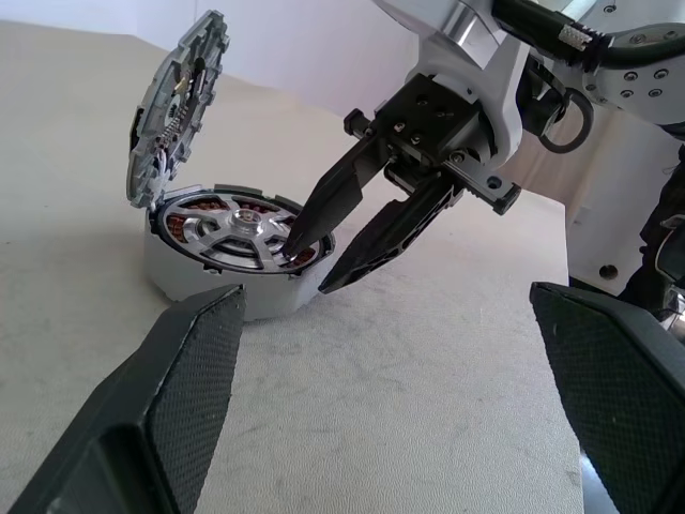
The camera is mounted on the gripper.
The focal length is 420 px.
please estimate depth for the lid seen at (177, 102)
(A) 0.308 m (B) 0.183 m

(B) 0.183 m

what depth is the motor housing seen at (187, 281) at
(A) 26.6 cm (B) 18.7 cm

(B) 18.7 cm

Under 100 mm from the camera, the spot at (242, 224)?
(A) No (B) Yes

(A) No

